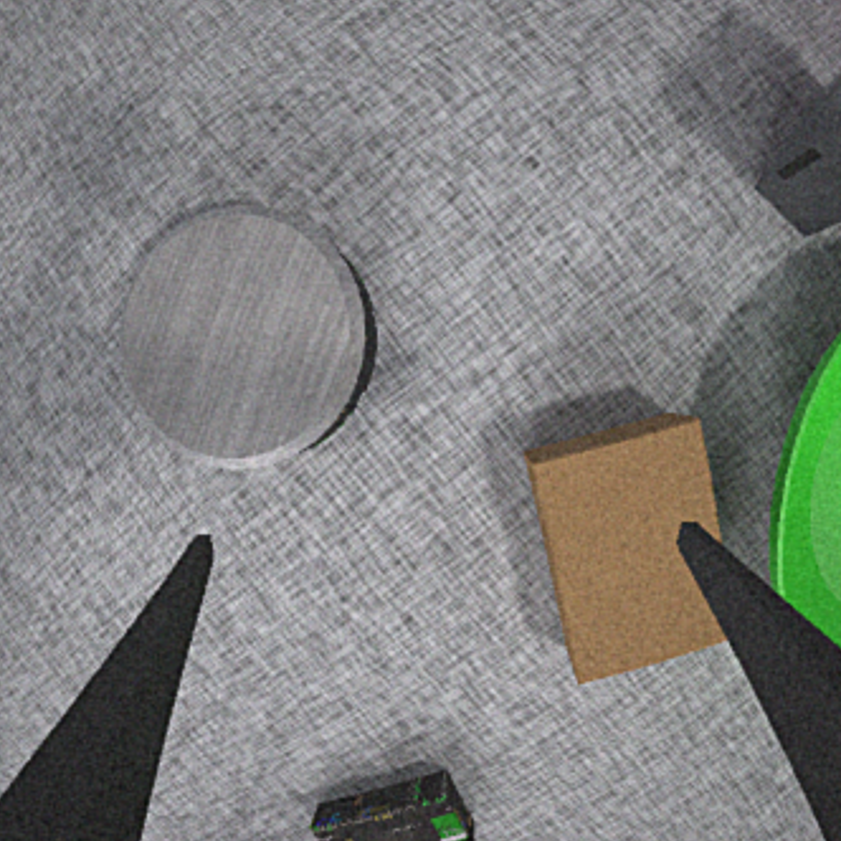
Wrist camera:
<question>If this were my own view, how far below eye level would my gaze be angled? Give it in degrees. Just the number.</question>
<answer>84</answer>
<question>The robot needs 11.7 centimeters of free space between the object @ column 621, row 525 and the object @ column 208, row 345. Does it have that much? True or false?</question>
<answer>false</answer>
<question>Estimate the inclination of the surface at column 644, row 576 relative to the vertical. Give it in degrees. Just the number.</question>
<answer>90</answer>
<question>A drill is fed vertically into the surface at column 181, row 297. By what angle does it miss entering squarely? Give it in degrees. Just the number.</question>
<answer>0</answer>
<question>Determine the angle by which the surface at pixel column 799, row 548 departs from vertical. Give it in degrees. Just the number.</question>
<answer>58</answer>
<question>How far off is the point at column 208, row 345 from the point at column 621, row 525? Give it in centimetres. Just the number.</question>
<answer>13.9</answer>
